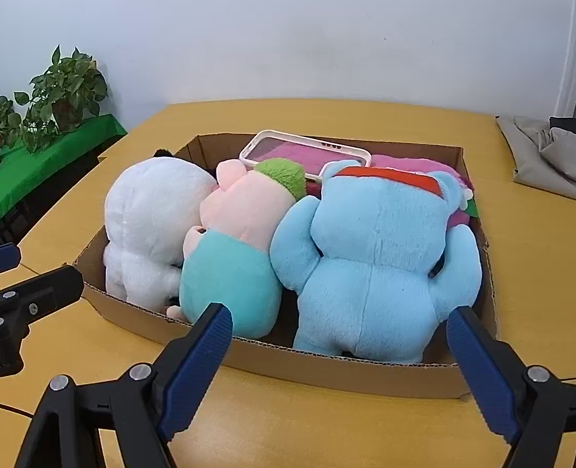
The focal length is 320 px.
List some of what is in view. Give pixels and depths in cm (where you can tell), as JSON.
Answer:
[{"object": "grey cloth bag", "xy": [573, 165], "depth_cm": 42.5}, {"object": "white-rimmed phone case", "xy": [306, 154], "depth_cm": 36.9}, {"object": "red band", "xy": [401, 178]}]

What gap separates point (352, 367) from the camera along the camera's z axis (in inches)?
8.52

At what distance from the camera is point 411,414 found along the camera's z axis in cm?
23.5

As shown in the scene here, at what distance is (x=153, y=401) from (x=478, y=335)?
0.100 m

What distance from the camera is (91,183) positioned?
64.9 centimetres

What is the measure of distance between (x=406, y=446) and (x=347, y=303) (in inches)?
5.67

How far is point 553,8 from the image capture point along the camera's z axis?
45.2cm

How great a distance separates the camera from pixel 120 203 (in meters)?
0.312

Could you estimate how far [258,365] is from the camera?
0.266m

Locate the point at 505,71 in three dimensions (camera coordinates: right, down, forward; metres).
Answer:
(0.596, -0.461, 0.641)

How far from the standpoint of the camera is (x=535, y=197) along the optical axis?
1.433ft

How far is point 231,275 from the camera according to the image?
26.0cm

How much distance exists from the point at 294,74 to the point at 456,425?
3.046 feet

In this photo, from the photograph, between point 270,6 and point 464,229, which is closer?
point 464,229

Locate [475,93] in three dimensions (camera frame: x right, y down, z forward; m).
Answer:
(0.523, -0.406, 0.720)

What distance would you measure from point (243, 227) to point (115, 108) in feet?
4.029

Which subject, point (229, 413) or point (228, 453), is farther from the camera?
point (229, 413)
